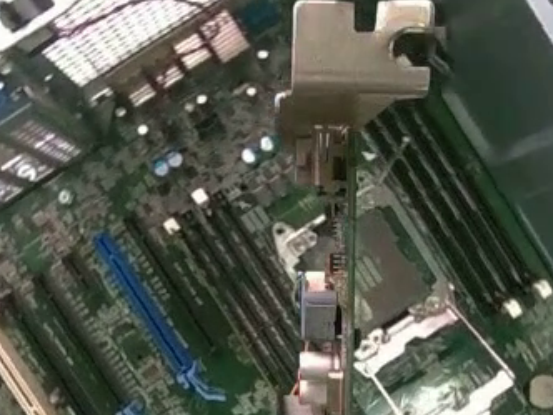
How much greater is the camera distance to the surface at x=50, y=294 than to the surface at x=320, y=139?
8.9 inches

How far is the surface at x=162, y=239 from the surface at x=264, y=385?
4.0 inches

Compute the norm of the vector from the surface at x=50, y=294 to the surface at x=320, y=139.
10.7 inches

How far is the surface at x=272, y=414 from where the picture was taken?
14.5 inches

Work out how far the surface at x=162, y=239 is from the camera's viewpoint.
14.7 inches

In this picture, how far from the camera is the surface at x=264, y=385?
14.5 inches

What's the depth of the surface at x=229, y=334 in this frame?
14.5 inches

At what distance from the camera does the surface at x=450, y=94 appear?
14.9 inches

